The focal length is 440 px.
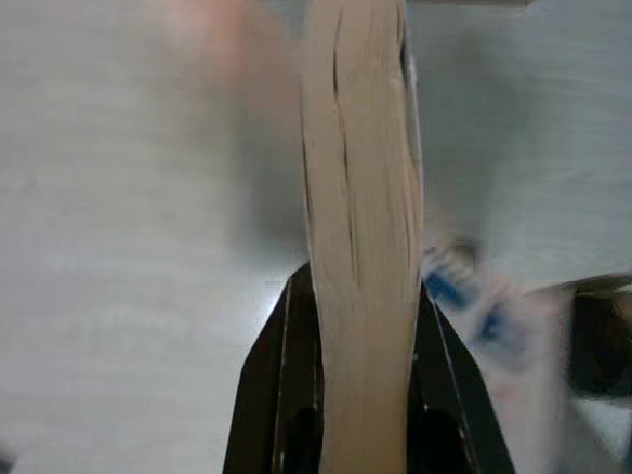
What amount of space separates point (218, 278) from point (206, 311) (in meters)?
0.049

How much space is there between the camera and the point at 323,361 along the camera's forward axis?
68 millimetres

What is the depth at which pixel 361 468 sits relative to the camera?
66 mm

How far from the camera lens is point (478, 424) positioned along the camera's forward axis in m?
0.062

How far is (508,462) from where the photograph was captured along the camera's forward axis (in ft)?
0.193

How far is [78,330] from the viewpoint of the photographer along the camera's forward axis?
622 millimetres

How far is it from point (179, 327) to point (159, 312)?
0.035 meters

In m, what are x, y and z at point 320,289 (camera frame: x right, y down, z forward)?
(0.001, 0.008, 0.068)

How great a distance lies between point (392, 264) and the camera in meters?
0.067

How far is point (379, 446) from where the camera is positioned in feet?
0.219

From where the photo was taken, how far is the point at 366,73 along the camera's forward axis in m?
0.067

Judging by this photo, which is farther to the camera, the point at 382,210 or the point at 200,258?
the point at 200,258

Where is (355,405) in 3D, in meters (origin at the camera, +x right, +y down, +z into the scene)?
(0.006, 0.025, 0.067)

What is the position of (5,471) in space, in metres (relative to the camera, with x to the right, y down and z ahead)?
(-0.431, 0.326, 0.625)

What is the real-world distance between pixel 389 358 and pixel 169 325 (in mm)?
606

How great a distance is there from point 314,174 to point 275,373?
1.22 inches

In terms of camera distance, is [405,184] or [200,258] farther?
[200,258]

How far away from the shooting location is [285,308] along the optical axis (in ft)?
0.260

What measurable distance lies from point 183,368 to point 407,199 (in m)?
0.622

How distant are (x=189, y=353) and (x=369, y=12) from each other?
0.619 m
